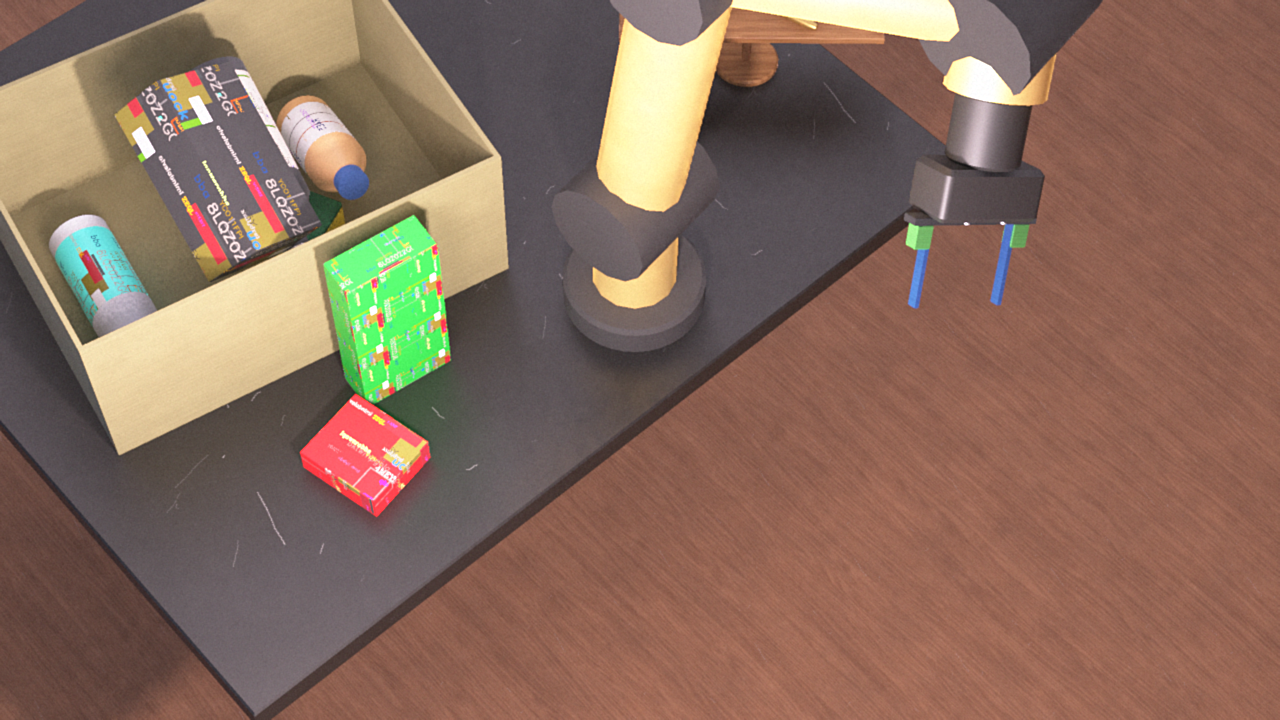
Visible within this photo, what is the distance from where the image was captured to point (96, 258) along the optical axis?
1942 millimetres

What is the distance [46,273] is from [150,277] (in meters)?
0.098

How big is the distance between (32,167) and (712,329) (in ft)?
2.164

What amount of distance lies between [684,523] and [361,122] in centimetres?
74.3

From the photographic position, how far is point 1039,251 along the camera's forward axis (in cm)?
283.7

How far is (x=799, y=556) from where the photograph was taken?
258.4 centimetres

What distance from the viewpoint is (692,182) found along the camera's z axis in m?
1.848

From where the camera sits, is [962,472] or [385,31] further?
[962,472]

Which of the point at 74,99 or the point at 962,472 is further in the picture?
the point at 962,472

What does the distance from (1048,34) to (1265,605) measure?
123.8 centimetres

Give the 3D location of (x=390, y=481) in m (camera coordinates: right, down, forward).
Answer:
(-0.218, 0.106, 1.856)

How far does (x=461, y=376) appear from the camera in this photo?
6.396ft

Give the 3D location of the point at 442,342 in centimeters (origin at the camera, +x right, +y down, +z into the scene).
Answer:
(-17.9, -1.6, 192.6)

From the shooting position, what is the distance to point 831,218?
2053mm

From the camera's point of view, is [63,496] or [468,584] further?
[468,584]

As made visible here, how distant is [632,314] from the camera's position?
1947mm

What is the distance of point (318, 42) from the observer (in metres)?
2.088
